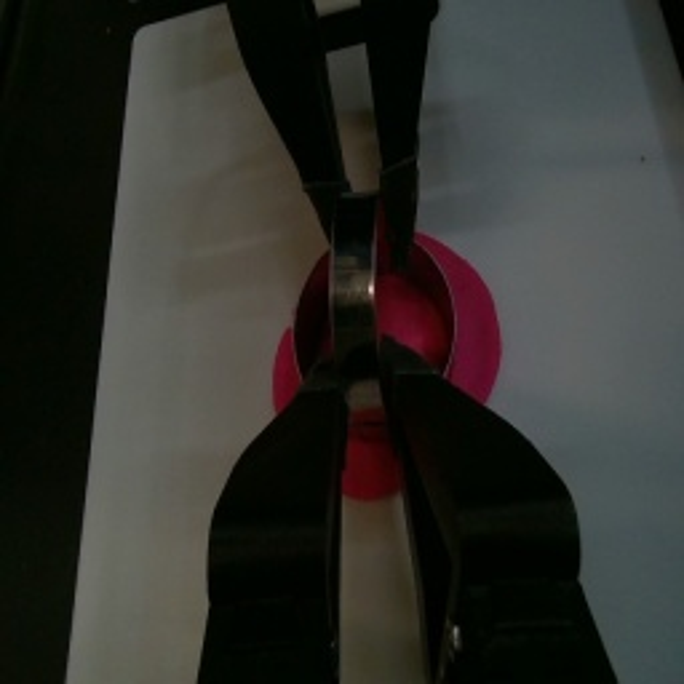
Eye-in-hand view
Q1. depth from camera for point (313,631)
Measure in cm.
A1. ~6.7 centimetres

Q2. Tell me the distance from the camera to point (287,450). Measure in cm.
A2. ~9.2 centimetres

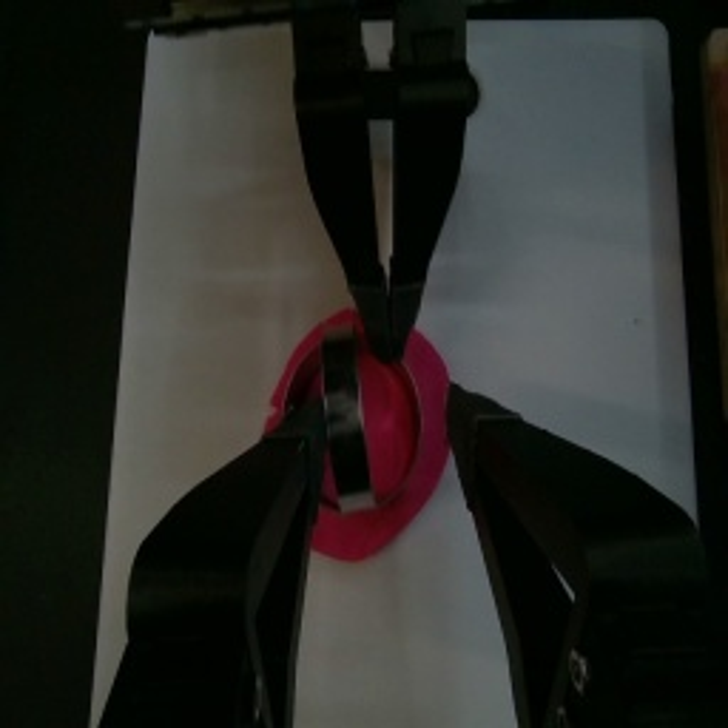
Q3. depth from camera for point (228,231)
Measure in cm.
A3. ~22.1 centimetres

Q4. Tell me the distance from the camera to point (294,277). Measure in cm.
A4. ~21.8 centimetres

